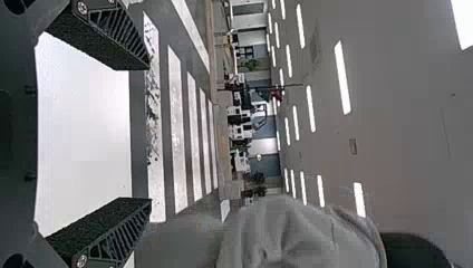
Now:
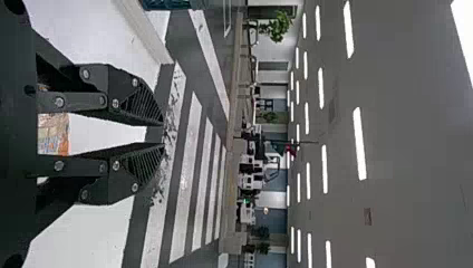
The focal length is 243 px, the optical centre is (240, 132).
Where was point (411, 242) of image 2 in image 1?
[392, 162]
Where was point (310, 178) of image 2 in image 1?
[298, 120]
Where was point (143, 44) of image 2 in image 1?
out of view
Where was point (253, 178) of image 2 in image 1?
[243, 128]
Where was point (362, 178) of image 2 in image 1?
[346, 111]
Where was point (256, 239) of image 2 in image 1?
[252, 184]
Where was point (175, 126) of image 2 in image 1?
[157, 84]
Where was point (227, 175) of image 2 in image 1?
[216, 128]
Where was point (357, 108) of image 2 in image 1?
[338, 43]
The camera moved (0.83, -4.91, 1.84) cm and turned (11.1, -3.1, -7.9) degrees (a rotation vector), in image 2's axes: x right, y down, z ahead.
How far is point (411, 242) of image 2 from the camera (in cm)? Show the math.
Same point in image 1: (392, 162)
Lens distortion: small
Corrected for the turn = (392, 162) rotated by (-11.1, 3.1, 7.9) degrees = (410, 238)
Parallax in y = 238 - 242 = -4 px, too small to triangulate
Estimated depth ≈ 262.8 cm
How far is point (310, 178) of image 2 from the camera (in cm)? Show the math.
Same point in image 1: (298, 120)
Lens distortion: small
Corrected for the turn = (298, 120) rotated by (-11.1, 3.1, 7.9) degrees = (311, 177)
Parallax in x = 311 - 310 = 1 px, too small to triangulate
Estimated depth ≈ 827.5 cm
